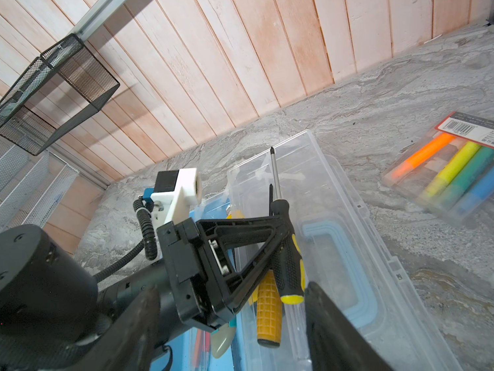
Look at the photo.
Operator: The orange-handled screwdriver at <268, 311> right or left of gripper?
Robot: right
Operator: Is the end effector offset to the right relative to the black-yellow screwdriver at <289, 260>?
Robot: No
